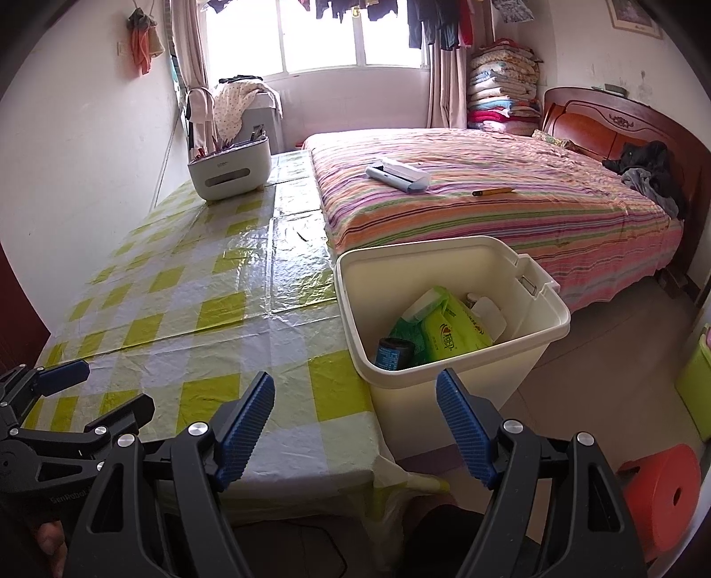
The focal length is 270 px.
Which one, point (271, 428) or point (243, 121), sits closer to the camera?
point (271, 428)

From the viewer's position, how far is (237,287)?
29.6 cm

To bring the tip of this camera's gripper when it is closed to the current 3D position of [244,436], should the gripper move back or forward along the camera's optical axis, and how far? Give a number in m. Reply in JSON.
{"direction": "back", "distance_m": 0.047}

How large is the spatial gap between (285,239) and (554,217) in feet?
1.818

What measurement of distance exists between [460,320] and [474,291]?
0.299ft

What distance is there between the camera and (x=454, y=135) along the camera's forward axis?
1.158 m

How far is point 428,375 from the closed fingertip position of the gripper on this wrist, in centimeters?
7.7

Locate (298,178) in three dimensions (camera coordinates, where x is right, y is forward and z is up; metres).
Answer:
(-0.145, 0.635, 0.314)

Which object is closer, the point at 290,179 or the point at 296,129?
the point at 290,179

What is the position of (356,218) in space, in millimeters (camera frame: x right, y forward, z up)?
(1, 418, 132)

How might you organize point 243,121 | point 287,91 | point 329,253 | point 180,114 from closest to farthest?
point 329,253 → point 180,114 → point 243,121 → point 287,91

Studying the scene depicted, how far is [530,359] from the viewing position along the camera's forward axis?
0.772 ft

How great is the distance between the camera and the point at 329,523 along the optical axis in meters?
0.441

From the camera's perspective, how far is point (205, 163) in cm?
49.9

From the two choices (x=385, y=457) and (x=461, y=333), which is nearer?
(x=385, y=457)

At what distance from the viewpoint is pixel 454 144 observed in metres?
0.916

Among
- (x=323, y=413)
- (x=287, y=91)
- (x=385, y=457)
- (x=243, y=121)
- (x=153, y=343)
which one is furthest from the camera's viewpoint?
(x=287, y=91)

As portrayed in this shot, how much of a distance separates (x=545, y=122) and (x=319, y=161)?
88.11 inches

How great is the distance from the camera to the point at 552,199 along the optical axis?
18.58 inches

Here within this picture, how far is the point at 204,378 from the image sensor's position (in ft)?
0.658

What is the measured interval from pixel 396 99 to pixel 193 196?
2575 millimetres

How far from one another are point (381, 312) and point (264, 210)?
1.021 feet

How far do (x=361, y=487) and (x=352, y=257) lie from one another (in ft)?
0.760

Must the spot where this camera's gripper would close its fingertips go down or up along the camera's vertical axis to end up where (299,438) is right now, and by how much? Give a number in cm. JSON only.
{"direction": "down", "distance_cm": 5.2}

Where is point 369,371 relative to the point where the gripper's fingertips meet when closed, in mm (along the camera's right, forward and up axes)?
(9, 58, -11)

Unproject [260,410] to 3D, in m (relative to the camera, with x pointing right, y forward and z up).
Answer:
(-0.039, 0.101, -0.044)

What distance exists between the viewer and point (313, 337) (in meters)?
0.228
